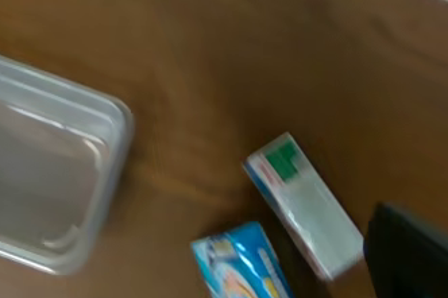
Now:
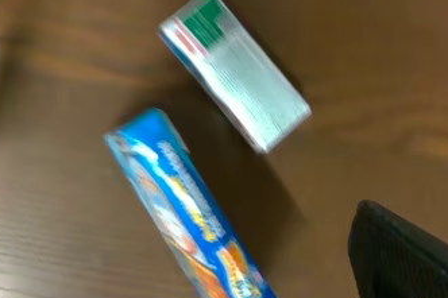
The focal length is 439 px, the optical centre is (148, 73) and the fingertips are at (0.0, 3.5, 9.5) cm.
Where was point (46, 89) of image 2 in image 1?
[148, 197]
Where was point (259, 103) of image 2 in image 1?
[325, 235]
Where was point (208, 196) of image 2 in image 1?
out of view
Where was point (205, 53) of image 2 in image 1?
[283, 185]
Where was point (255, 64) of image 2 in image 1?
[323, 201]
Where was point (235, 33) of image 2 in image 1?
[307, 172]
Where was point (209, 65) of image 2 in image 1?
[285, 196]
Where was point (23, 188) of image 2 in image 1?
[120, 279]
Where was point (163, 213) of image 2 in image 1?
out of view
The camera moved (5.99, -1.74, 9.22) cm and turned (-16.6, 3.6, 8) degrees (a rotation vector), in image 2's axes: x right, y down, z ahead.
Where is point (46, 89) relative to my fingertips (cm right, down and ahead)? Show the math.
Same point in image 1: (148, 197)
Lens distortion: small
Without the rotation = (148, 197) rotated by (16.6, -3.6, -8) degrees = (129, 68)
Parallax in x = 129 − 46 = 83 px
Pixels from centre = 129 − 148 = -19 px
Depth = (focal length × move right − pixels from centre × move ahead) ÷ parallax = (439 × 5.99 − (-19) × 9.22) ÷ 83 = (2629.61 − (-175.18)) ÷ 83 = 2804.79 ÷ 83 = 33.8 cm
Right of the camera = (x − centre x) × depth ÷ focal length = (46 − 148) × 33.8 ÷ 439 = -7.9 cm
Down from the camera = (y − centre y) × depth ÷ focal length = (89 − 73) × 33.8 ÷ 439 = 1.2 cm
Offset = (right, down, depth) − fingertips = (-7.9, 1.2, 33.8) − (0.0, 3.5, 9.5) = (-7.9, -2.3, 24.3) cm
Would the fingertips close on that exact spot? no
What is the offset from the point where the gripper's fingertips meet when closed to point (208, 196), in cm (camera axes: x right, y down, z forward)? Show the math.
Same point in image 1: out of view, so can't triangulate
Depth by eye ≈ 24.2 cm
Right of the camera = (x − centre x) × depth ÷ focal length = (208 − 148) × 24.2 ÷ 439 = 3.3 cm
Down from the camera = (y − centre y) × depth ÷ focal length = (196 − 73) × 24.2 ÷ 439 = 6.8 cm
Offset = (right, down, depth) − fingertips = (3.3, 6.8, 24.2) − (0.0, 3.5, 9.5) = (3.3, 3.3, 14.7) cm
Would the fingertips close on that exact spot? no
